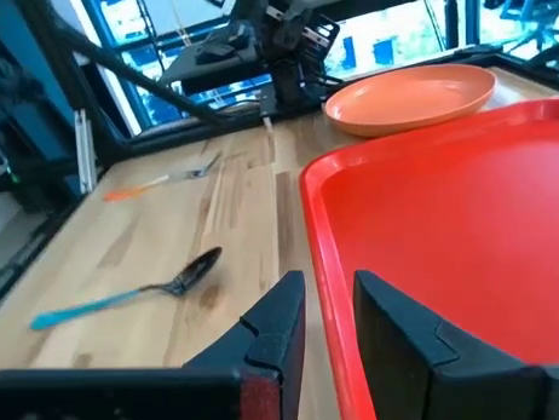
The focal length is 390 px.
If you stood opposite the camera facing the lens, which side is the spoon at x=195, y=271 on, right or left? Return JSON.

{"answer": "right"}

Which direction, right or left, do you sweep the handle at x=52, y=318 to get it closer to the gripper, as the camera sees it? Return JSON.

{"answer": "right"}

